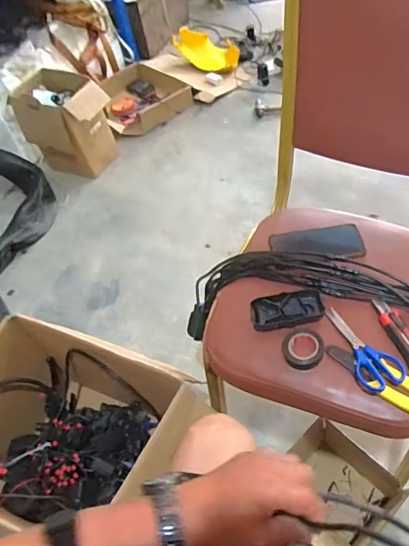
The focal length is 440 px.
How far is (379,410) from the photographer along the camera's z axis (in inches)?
21.80

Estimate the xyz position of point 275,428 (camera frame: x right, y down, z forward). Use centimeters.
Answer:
(17.5, 37.3, 100.5)

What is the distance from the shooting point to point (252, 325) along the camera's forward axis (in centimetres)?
66.4

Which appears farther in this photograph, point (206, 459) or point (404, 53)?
point (404, 53)

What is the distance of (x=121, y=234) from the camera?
4.775ft

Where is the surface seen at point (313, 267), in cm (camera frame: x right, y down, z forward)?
(17.9, -0.5, 68.6)

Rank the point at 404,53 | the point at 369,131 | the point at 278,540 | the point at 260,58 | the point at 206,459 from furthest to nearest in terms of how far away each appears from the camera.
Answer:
the point at 260,58, the point at 369,131, the point at 404,53, the point at 206,459, the point at 278,540

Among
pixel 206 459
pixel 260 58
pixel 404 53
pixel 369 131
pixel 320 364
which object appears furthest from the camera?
pixel 260 58

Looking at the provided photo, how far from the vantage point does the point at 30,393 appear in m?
1.04

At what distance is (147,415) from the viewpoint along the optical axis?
100.4 cm

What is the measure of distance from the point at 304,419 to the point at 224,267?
1.418ft

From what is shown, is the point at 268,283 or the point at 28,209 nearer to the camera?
the point at 268,283

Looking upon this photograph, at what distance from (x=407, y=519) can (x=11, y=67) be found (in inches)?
69.29

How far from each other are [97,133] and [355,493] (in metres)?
1.34

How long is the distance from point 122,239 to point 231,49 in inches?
42.87

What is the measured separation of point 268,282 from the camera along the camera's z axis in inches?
27.64

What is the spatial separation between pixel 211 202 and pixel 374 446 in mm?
909

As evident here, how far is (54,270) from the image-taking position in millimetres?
1416

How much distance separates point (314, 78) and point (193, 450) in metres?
0.62

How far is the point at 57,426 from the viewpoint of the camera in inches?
36.60

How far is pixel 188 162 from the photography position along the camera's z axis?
164.3 cm

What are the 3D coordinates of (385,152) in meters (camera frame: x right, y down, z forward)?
(0.339, -0.220, 0.785)
